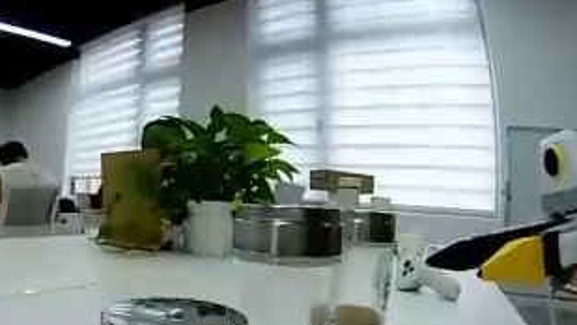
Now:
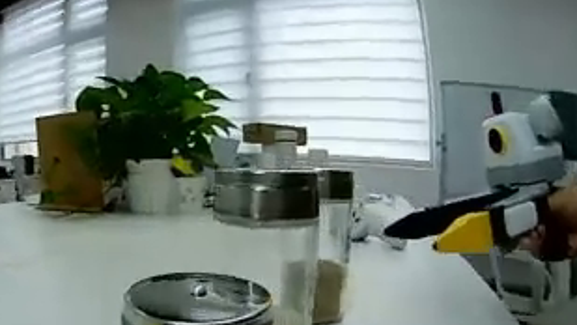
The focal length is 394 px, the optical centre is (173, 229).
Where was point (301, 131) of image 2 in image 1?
[367, 179]
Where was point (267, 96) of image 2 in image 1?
[338, 142]
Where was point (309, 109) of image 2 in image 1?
[378, 157]
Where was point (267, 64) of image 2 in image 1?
[338, 110]
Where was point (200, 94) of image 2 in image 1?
[265, 137]
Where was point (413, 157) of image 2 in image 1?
[478, 207]
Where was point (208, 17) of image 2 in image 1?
[281, 61]
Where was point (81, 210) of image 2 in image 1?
[138, 247]
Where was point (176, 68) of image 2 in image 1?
[244, 111]
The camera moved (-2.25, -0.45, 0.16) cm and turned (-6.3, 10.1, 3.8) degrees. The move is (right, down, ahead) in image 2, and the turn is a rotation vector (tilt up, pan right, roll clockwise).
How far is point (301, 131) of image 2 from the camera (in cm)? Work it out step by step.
Match in image 1: (367, 179)
Lens distortion: too large to triangulate
Depth by eye ≈ 176.8 cm
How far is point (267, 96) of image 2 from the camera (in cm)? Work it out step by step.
Match in image 1: (338, 142)
Lens distortion: too large to triangulate
Depth by eye ≈ 236.3 cm
